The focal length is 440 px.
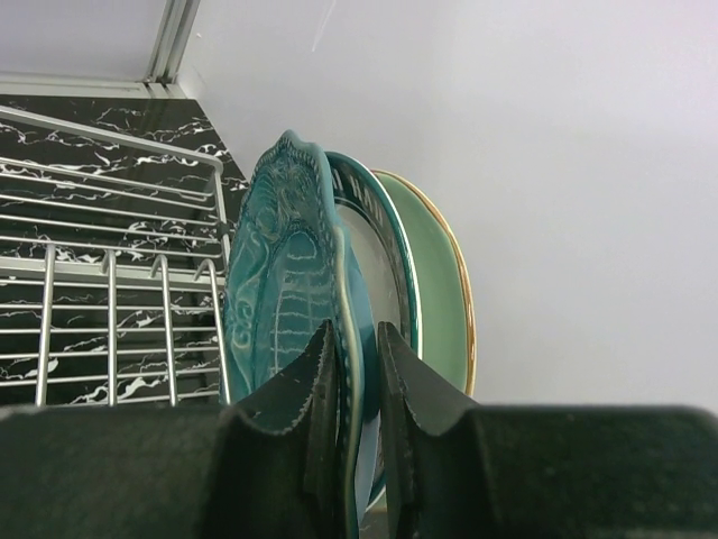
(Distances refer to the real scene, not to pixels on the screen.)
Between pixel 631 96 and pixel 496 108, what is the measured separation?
111 millimetres

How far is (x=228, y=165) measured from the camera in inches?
26.52

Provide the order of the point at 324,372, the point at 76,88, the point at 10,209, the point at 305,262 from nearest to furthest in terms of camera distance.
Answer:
the point at 324,372 → the point at 305,262 → the point at 10,209 → the point at 76,88

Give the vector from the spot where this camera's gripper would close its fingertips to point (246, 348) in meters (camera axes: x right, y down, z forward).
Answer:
(-0.068, 0.025, 0.112)

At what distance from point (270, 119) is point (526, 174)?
0.364 meters

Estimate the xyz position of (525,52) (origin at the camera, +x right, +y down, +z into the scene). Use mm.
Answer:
(142, -194, 380)

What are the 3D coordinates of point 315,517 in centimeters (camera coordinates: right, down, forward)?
(-0.8, 3.8, 6.9)

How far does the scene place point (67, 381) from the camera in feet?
1.343

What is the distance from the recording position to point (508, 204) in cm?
42.8

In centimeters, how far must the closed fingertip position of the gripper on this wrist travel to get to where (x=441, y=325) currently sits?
5.1

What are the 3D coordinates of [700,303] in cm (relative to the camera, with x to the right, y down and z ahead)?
(27.1, 2.4, 34.9)

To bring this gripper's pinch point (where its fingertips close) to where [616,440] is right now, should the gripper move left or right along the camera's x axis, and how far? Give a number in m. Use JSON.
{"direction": "right", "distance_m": 0.020}

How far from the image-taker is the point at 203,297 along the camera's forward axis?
1.753 feet

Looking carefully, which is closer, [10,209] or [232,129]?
[10,209]

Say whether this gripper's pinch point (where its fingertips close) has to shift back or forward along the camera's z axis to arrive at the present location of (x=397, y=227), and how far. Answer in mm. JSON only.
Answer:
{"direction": "forward", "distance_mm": 35}

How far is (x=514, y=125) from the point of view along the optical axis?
403mm

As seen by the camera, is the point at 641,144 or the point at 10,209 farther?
the point at 10,209

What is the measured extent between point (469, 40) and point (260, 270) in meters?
0.310

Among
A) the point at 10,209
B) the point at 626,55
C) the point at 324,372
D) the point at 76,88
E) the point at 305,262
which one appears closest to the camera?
the point at 324,372

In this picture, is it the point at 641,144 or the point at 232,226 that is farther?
the point at 232,226

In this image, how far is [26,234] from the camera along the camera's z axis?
457 mm

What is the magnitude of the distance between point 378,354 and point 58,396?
0.409m

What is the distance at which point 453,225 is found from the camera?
1.548 ft

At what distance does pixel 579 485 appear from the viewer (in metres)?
0.030

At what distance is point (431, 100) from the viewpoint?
17.66 inches

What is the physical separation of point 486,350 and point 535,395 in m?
0.068

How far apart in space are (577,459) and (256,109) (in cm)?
66.2
